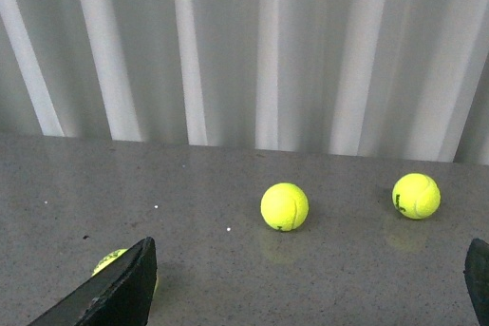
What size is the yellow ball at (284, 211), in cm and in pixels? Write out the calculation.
Physical size: about 6.6 cm
Opposite edges: (284, 182), (284, 230)
Size in the image = 230 - 182 = 48 px
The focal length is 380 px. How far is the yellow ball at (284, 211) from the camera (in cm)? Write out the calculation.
Distance from the camera = focal length * physical size / size in the image = 380 * 6.6 / 48 = 52.2 cm
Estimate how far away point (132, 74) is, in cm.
70.0
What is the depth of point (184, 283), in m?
0.452
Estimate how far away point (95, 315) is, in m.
0.071
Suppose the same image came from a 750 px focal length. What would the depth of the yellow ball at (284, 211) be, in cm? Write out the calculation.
Distance from the camera = focal length * physical size / size in the image = 750 * 6.6 / 48 = 103.1 cm
